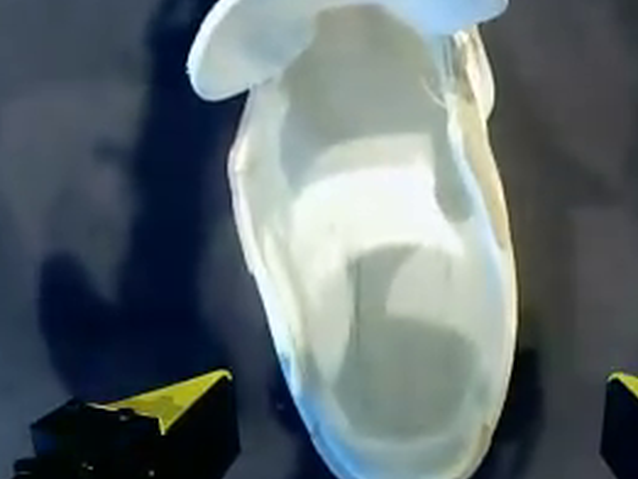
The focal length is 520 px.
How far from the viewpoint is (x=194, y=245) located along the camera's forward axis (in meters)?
0.274

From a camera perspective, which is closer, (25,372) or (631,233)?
(631,233)

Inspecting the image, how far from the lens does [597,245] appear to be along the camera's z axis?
0.236 m

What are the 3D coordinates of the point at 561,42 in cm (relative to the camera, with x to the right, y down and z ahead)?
(12.9, -10.7, 24.2)

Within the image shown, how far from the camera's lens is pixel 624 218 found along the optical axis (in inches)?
9.20

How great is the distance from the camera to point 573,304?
0.780 ft

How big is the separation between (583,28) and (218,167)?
215 millimetres

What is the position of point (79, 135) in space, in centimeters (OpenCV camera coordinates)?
(-15.1, -6.0, 29.1)

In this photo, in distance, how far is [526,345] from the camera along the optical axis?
0.793ft

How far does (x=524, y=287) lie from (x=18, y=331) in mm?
310

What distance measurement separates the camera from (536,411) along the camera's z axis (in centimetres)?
23.9

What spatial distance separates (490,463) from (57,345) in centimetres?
26.1

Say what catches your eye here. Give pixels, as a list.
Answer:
- shoe (370, 257)

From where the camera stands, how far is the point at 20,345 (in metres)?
0.295

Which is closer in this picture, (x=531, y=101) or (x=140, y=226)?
(x=531, y=101)

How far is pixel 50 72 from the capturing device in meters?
0.298

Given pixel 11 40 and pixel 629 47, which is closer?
pixel 629 47

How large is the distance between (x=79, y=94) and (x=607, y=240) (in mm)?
320
